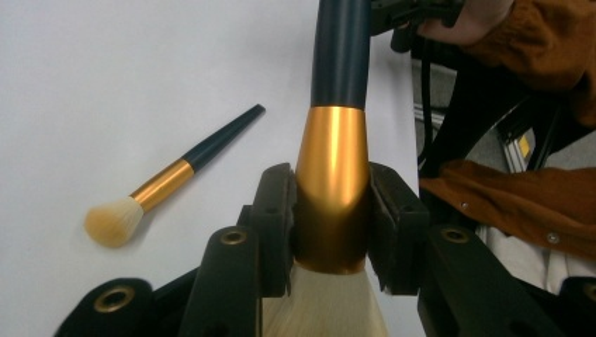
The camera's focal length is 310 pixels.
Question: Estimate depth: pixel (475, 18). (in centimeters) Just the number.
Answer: 30.6

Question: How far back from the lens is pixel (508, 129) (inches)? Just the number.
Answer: 66.7

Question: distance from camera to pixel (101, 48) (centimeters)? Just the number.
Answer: 30.2

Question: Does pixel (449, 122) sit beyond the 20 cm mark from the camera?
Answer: Yes.

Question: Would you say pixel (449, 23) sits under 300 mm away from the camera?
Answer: Yes.

